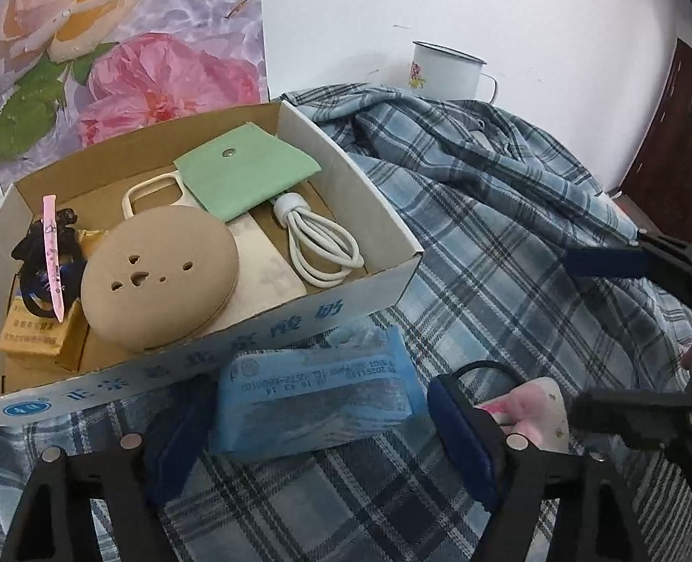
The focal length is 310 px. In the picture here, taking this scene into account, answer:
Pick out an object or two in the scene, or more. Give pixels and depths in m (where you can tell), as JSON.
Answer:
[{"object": "blue plastic packet", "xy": [319, 398], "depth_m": 0.095}, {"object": "white enamel mug", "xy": [446, 72], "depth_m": 0.324}, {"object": "plaid cloth", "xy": [501, 215], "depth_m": 0.197}, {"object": "white cable", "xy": [319, 245]}, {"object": "green pouch", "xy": [249, 174], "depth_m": 0.174}, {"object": "cardboard box", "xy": [164, 369], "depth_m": 0.101}]

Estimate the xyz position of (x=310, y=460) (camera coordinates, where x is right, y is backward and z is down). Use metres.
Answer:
(-0.013, -0.108, 0.071)

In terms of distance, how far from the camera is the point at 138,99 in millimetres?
199

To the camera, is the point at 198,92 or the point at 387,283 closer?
the point at 387,283

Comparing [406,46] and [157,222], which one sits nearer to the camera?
[157,222]

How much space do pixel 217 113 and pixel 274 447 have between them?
0.23 m

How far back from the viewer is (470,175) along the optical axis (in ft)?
0.74

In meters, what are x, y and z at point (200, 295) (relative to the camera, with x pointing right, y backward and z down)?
(-0.060, -0.118, 0.006)

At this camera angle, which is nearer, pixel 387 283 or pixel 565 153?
pixel 387 283

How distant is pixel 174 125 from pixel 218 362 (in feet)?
0.60

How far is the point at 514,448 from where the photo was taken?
0.217 ft

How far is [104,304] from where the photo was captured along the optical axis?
105mm

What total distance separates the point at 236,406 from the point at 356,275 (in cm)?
9.6

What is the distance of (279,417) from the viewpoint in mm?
92

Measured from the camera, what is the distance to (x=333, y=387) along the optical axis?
0.10 m

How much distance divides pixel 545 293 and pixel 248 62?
12.34 inches

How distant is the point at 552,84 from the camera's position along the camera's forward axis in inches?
24.32

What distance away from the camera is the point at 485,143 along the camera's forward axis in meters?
0.34
